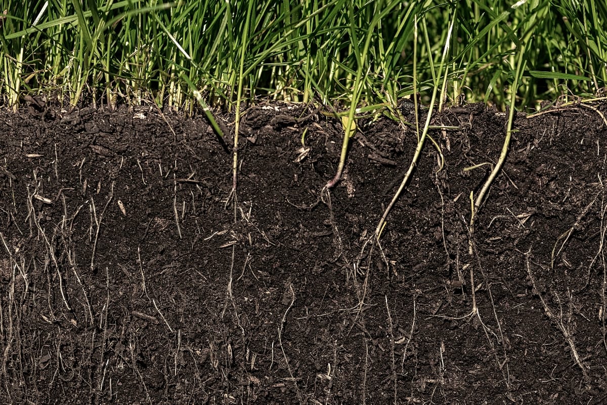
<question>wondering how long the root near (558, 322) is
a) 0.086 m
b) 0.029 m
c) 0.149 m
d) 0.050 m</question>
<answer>d</answer>
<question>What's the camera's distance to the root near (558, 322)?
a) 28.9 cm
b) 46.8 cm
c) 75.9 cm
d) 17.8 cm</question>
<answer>d</answer>
